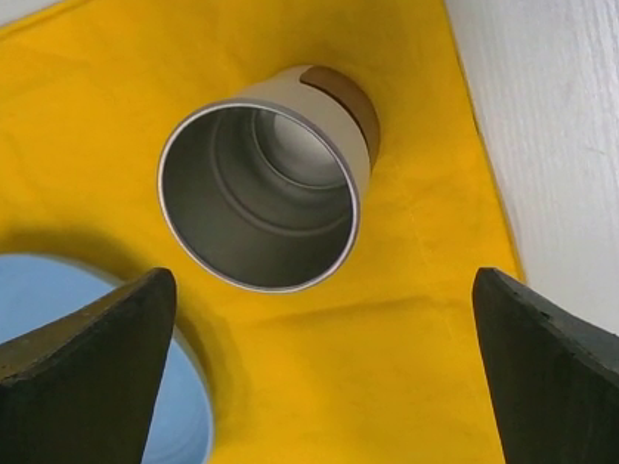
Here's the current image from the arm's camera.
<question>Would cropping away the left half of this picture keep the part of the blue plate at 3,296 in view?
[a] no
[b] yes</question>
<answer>a</answer>
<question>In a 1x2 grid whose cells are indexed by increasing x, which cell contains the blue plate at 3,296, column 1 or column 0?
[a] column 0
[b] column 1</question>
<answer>a</answer>
